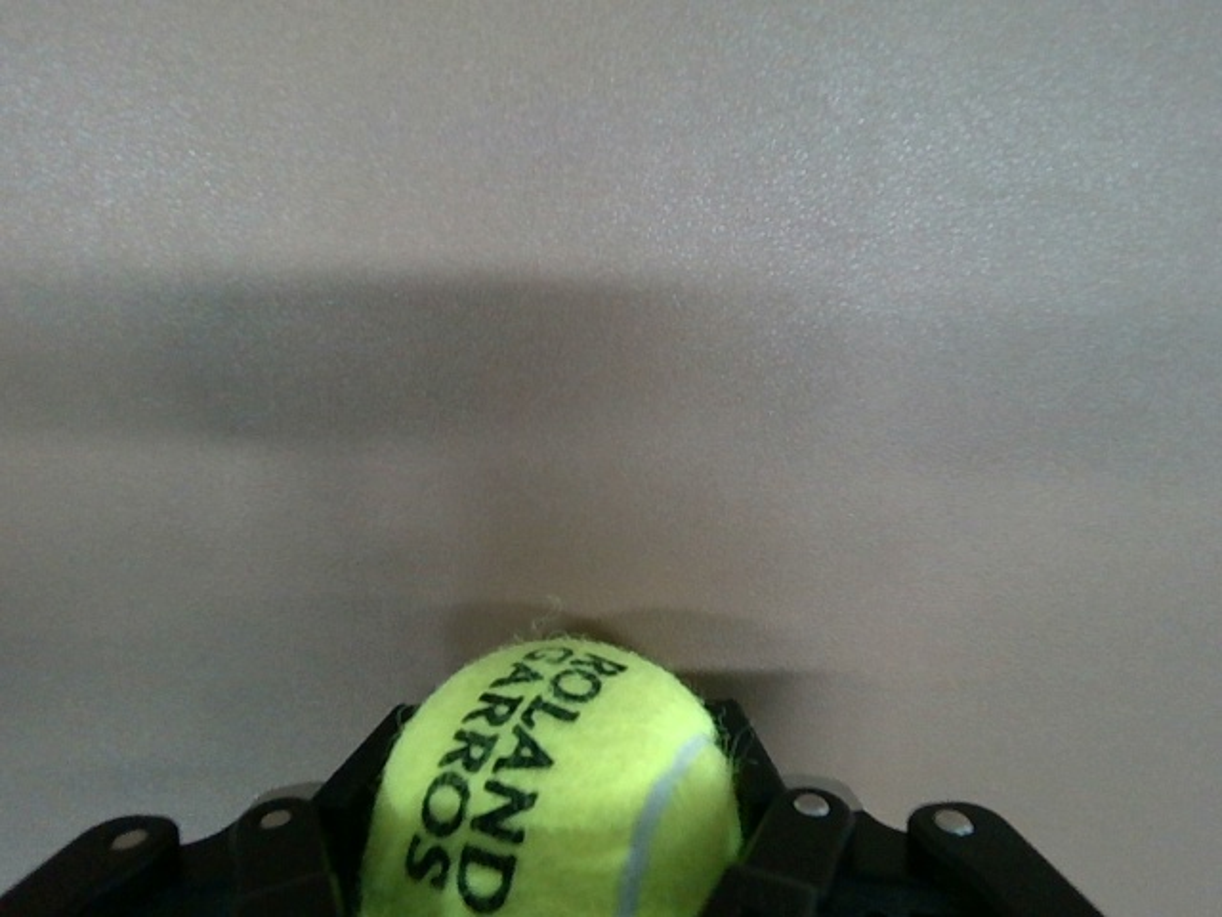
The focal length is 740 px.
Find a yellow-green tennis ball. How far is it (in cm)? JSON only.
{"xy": [558, 784], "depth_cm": 9.5}
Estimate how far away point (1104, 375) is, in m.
0.138
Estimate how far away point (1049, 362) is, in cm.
13.8
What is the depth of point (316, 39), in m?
0.127
